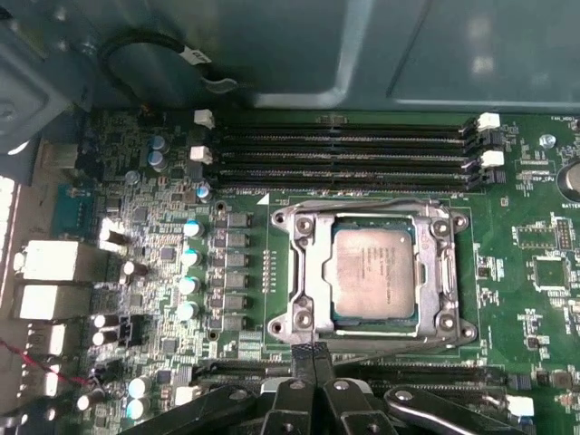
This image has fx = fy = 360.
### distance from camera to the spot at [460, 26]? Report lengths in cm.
14 cm from the camera.

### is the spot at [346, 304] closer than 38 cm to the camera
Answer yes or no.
yes

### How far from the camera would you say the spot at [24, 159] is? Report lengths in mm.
Roughly 162 mm.

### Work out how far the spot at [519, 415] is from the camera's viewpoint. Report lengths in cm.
Maybe 15 cm.

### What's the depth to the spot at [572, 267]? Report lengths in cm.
That's 18 cm.

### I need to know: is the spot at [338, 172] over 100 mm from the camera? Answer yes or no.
yes

